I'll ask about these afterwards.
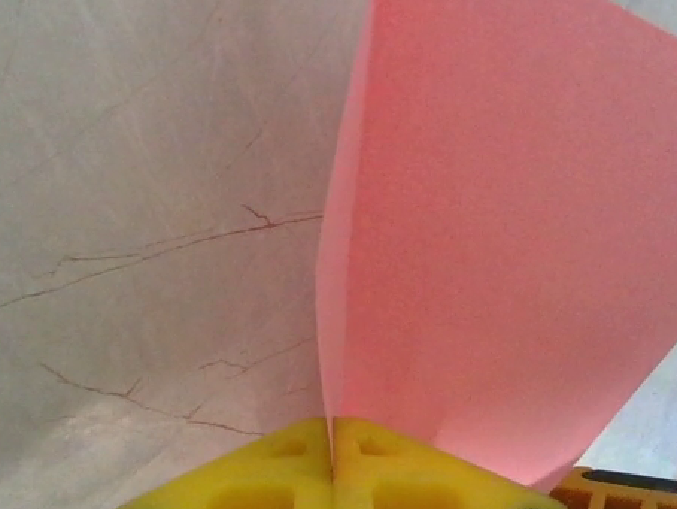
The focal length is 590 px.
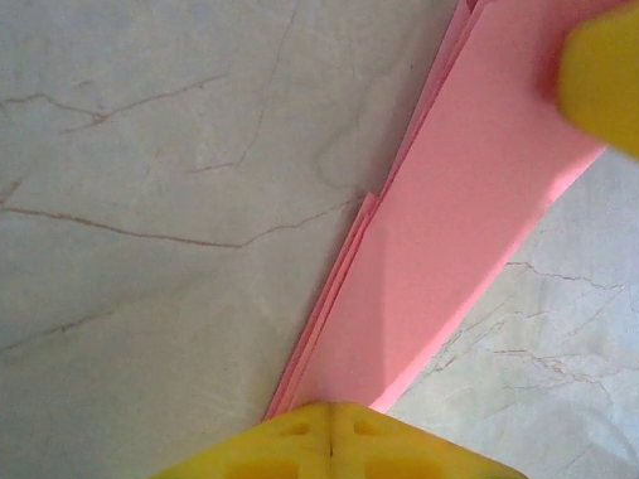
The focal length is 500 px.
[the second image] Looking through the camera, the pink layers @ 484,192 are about 9.4 centimetres away.
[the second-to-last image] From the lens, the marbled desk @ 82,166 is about 8.6 centimetres away.
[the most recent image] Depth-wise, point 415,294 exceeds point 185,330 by 2.3 centimetres.
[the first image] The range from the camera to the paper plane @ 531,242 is 14.6 centimetres.
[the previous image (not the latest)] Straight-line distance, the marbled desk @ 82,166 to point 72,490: 5.5 centimetres.
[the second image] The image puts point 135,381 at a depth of 6.8 centimetres.
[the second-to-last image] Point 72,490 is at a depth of 9.9 centimetres.
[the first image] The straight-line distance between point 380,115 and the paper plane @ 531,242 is 5.3 centimetres.
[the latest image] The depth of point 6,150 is 5.3 centimetres.
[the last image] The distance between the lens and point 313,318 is 8.6 centimetres.
